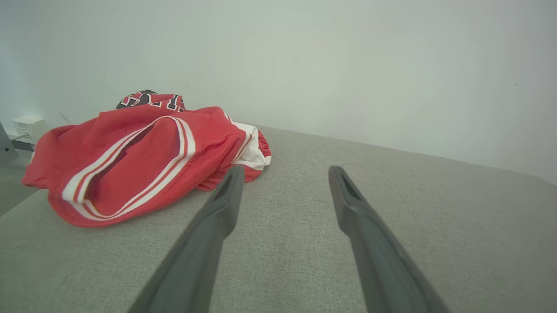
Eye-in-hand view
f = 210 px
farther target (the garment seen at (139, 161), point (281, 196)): point (281, 196)
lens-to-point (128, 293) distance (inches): 6.8
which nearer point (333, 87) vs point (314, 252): point (314, 252)
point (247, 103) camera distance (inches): 25.2
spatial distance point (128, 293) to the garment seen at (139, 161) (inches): 5.2
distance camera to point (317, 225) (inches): 9.8
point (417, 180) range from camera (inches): 14.2
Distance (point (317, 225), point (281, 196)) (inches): 2.4
